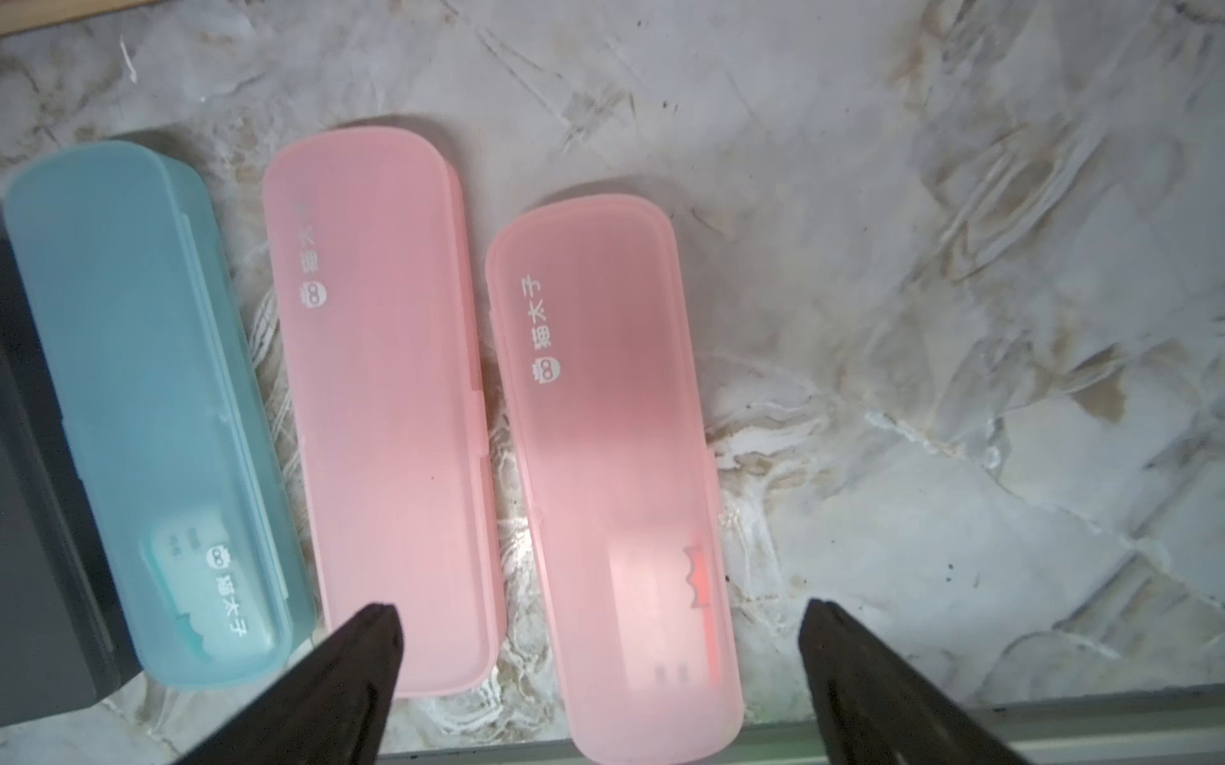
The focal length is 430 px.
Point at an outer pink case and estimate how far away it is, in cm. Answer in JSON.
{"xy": [363, 200], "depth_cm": 16.7}
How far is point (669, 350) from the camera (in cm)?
16.4
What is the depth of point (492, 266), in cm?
17.0
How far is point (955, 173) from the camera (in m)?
0.167
